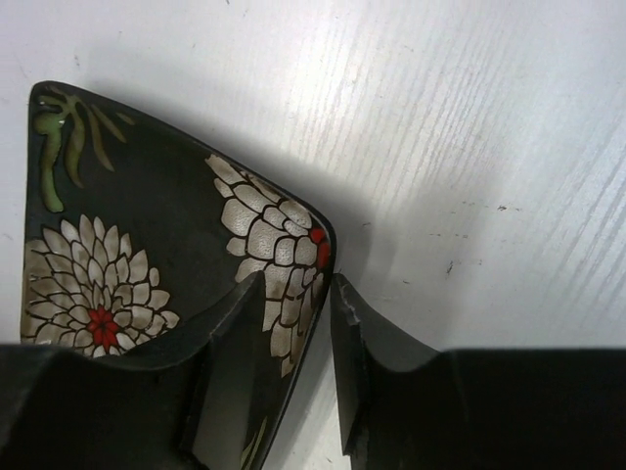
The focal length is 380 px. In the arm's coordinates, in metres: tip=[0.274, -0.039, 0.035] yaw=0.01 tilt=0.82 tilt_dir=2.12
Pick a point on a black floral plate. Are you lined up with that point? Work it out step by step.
Black floral plate: pixel (147, 224)
Where the gripper would land, going straight down: (314, 274)
Gap right in the image ≈ -0.101 m
Gap up in the image ≈ 0.012 m
Image right, in the arm's axes = (cos(yaw), sin(yaw)) = (cos(0.01), sin(0.01)) = (1.000, 0.010)
Image up, in the arm's axes = (-sin(yaw), cos(yaw)) = (-0.010, 1.000)
Move = gap right · image right + gap up · image up = -0.101 · (1.000, 0.010) + 0.012 · (-0.010, 1.000) = (-0.101, 0.011) m
New position = tip + move = (0.274, -0.039) + (-0.101, 0.011) = (0.173, -0.028) m
Distance to move = √((-0.101)² + 0.011²) = 0.102 m
Lined up (within 0.02 m)? 0.102 ≥ 0.02, so no
